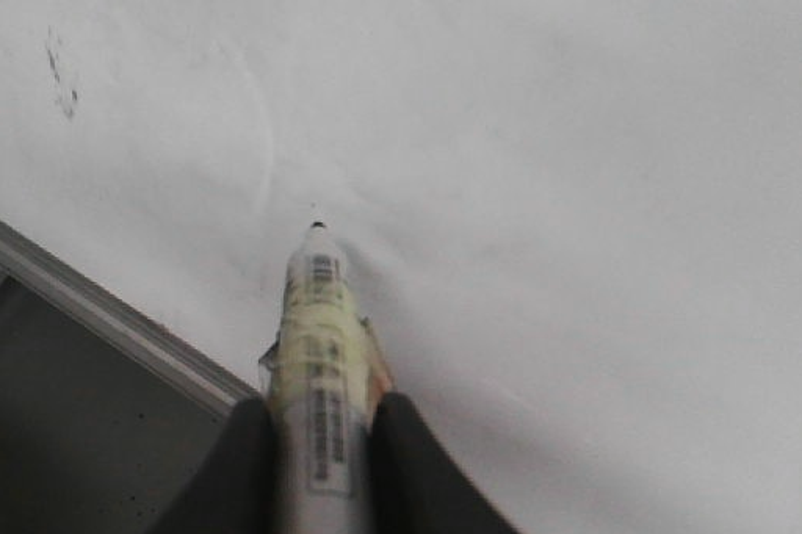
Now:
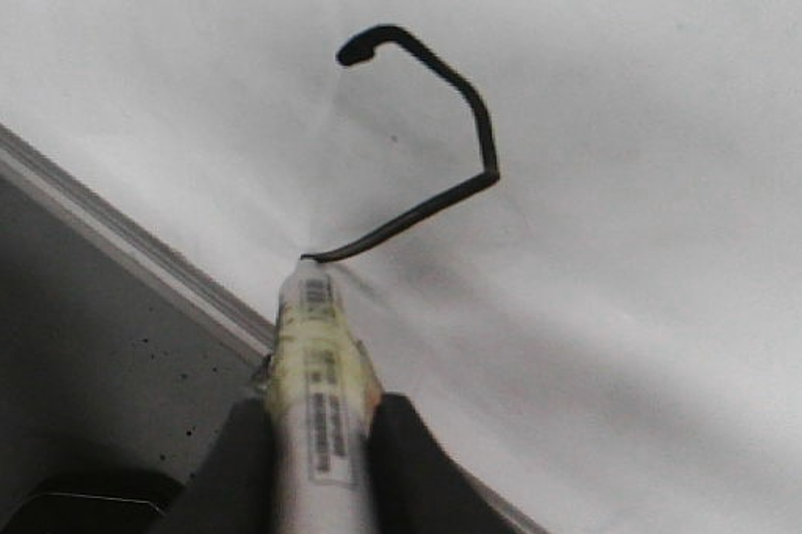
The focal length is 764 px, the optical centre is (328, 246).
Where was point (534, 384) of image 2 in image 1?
[435, 393]
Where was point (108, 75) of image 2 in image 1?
[111, 185]
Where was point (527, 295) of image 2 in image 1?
[417, 316]
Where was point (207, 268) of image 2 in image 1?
[185, 337]
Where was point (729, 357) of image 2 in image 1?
[553, 342]
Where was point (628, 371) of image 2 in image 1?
[494, 368]
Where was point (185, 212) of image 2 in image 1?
[168, 289]
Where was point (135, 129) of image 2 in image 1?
[130, 225]
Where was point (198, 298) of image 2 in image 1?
[178, 363]
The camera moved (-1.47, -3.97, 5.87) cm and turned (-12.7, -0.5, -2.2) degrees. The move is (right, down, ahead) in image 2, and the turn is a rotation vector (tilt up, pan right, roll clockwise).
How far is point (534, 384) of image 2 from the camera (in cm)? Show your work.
Match in image 1: (435, 393)
Lens distortion: small
With the camera's turn undone = (435, 393) rotated by (12.7, 0.5, 2.2) degrees = (437, 226)
Shift in y = 226 − 384 = -158 px
Pixels from centre = 226 − 246 = -20 px
Depth = (focal length × move down − pixels from centre × move ahead) / shift = (764 × (-3.97) − (-20) × 5.87) / (-158) = (-3033.08 − (-117.4)) / (-158) = -2915.68 / (-158) = 18.5 cm
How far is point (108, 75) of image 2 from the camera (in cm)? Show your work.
Match in image 1: (111, 185)
Lens distortion: small
With the camera's turn undone = (111, 185) rotated by (12.7, 0.5, 2.2) degrees = (115, 0)
Shift in y = 0 − 75 = -75 px
Pixels from centre = 0 − 246 = -246 px
Depth = (focal length × move down − pixels from centre × move ahead) / shift = (764 × (-3.97) − (-246) × 5.87) / (-75) = (-3033.08 − (-1444.02)) / (-75) = -1589.06 / (-75) = 21.2 cm
